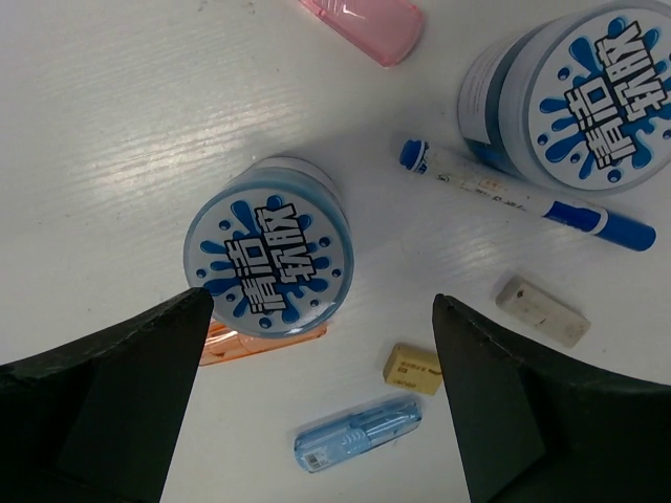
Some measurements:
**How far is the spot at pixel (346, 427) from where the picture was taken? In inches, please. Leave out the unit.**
10.2

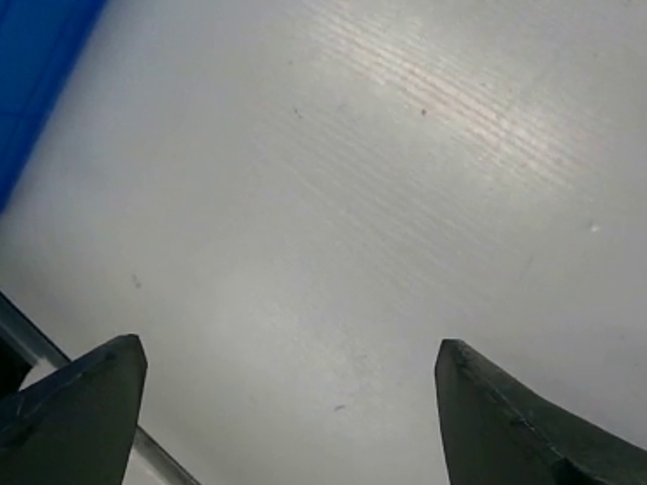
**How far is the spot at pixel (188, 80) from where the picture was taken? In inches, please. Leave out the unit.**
17.3

